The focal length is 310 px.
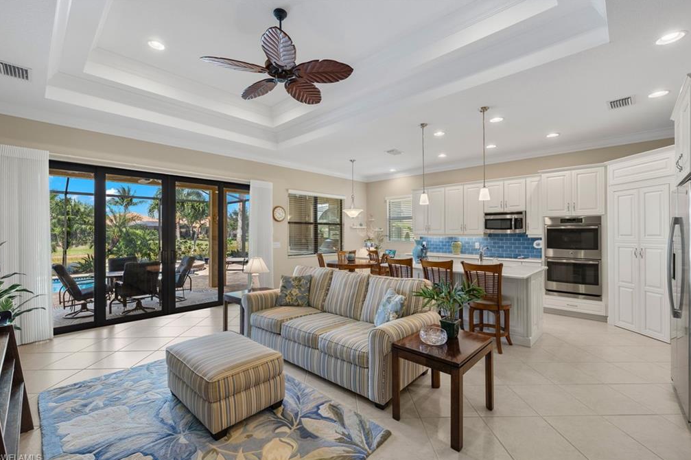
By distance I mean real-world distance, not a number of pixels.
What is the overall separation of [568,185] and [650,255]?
155cm

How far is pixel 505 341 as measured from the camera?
3875 mm

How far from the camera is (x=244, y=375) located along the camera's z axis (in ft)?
7.06

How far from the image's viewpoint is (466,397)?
2.59 m

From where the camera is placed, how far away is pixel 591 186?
486 cm

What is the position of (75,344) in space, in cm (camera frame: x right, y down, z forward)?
(-329, 139, 373)

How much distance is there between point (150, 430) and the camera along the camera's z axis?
7.03 ft

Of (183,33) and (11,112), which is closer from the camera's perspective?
(183,33)

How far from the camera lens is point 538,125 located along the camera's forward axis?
436cm

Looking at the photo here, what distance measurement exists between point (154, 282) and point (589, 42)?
607cm

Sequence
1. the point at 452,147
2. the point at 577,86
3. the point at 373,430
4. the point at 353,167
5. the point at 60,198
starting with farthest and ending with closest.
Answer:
1. the point at 353,167
2. the point at 452,147
3. the point at 60,198
4. the point at 577,86
5. the point at 373,430

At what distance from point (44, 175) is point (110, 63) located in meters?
1.61

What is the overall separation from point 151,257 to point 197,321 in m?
1.28

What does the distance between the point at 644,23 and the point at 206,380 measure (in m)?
3.94

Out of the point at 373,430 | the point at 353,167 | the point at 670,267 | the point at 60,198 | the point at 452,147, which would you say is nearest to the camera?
the point at 373,430

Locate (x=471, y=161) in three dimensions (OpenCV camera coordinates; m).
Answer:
(2.61, -1.43, 6.39)

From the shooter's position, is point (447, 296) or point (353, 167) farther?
point (353, 167)

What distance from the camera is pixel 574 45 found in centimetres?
254

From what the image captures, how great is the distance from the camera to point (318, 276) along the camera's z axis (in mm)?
3848

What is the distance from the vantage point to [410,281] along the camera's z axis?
3.06 metres

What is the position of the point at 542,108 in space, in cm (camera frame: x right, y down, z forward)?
(239, -148, 374)

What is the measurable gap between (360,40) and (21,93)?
12.0 feet

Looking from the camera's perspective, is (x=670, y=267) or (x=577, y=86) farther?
(x=577, y=86)
